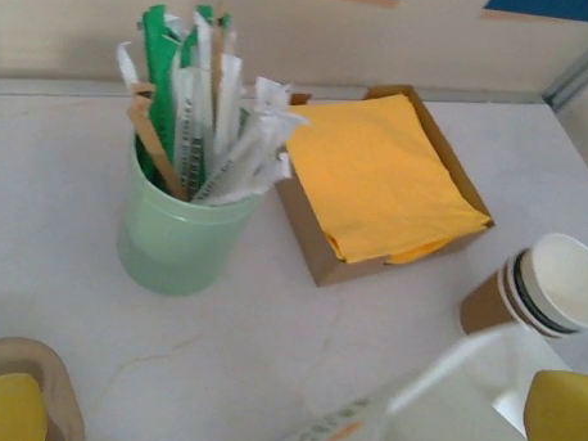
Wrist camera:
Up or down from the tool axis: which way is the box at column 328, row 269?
Down.
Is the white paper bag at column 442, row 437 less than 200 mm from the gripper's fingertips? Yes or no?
No.
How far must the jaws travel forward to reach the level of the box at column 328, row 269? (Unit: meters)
Roughly 0.342 m.
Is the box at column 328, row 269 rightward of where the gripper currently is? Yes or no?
Yes.
